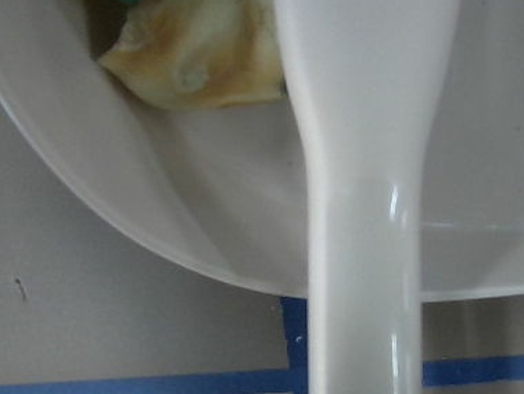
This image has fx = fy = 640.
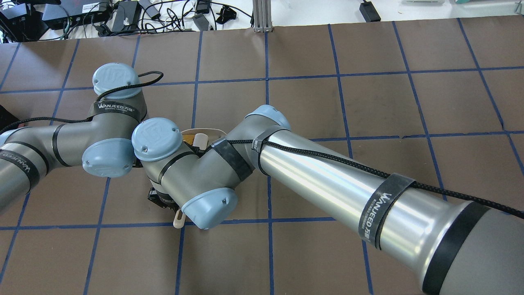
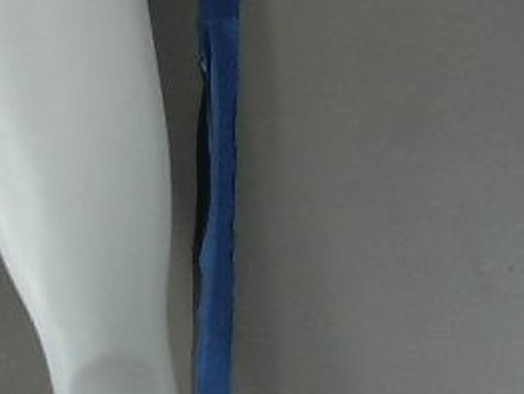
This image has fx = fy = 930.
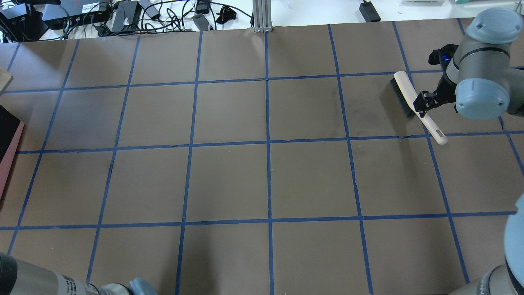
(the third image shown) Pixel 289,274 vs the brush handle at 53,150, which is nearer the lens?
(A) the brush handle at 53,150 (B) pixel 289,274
A
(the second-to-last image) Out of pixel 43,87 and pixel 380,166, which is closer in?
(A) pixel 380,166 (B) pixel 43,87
B
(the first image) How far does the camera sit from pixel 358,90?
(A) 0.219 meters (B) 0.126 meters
B
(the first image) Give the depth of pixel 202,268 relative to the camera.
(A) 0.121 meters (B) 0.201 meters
B
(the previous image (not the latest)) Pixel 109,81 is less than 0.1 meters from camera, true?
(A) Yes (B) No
B
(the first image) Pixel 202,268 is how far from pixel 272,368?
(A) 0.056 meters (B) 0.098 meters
A
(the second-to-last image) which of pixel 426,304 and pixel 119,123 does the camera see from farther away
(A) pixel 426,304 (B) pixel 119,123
A
